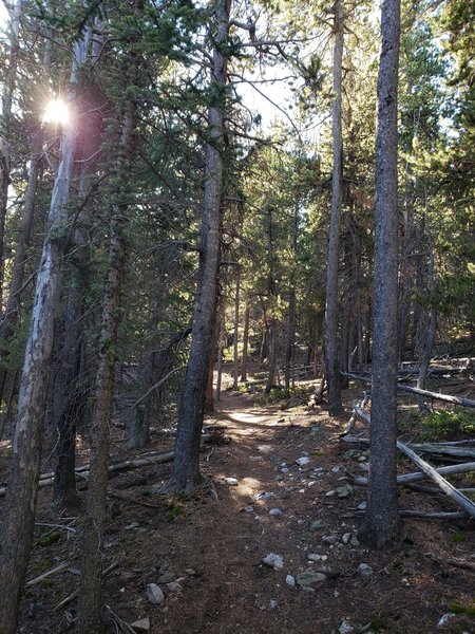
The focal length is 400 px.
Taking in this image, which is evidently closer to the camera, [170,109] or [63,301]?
[170,109]

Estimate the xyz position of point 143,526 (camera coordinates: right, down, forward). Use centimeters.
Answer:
(-172, 382, 722)

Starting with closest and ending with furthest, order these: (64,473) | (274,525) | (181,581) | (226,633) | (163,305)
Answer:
(226,633)
(181,581)
(274,525)
(64,473)
(163,305)

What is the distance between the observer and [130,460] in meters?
10.6

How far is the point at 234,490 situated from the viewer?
8508mm

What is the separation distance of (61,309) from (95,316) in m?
1.58

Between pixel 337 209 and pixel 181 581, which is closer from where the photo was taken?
pixel 181 581

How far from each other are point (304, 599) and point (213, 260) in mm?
6216

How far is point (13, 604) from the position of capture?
16.2ft

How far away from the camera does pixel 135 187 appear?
221 inches

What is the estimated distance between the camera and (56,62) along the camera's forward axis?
7633mm

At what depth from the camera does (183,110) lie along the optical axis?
561cm

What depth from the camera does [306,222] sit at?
23672 mm

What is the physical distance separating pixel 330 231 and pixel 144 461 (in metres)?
9.55

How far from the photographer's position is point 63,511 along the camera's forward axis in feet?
26.2

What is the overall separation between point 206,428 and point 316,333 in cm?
1109

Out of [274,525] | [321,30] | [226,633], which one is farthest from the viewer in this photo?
[321,30]

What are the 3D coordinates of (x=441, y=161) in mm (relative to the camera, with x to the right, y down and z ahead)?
(4522, -3447, 8766)

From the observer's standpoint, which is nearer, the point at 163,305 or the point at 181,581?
the point at 181,581

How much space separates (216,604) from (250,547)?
1.27 m

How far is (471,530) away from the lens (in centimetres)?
554

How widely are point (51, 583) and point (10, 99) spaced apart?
10925 mm

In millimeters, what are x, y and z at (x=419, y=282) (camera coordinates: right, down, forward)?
(7138, -1345, 15523)
